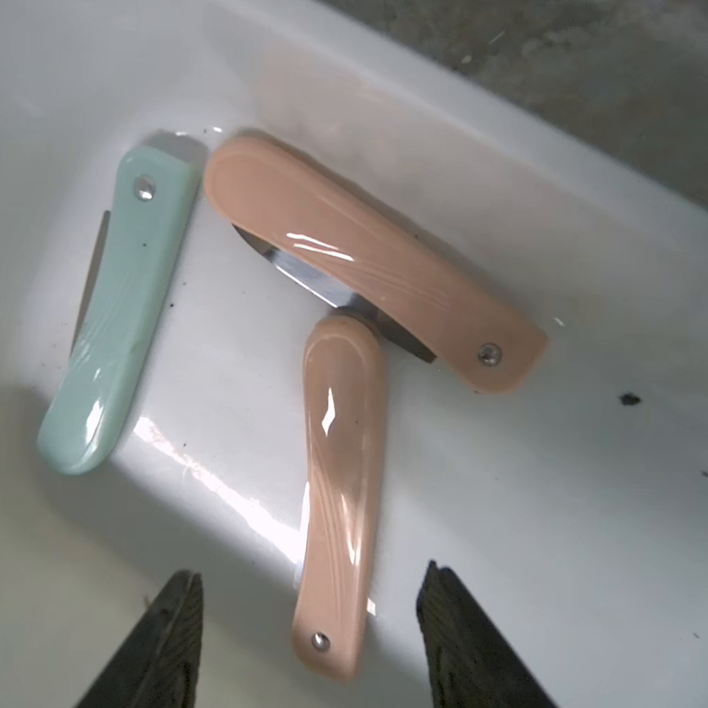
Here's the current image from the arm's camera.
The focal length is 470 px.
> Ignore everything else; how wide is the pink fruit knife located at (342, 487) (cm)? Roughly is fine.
2cm
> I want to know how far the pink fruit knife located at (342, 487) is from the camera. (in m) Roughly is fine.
0.13m
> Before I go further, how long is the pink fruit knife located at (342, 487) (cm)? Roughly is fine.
10cm
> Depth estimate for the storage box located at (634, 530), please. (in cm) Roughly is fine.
13cm
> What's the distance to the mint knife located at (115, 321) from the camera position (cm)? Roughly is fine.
14cm
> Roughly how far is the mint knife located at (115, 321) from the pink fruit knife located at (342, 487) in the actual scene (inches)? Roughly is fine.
3in
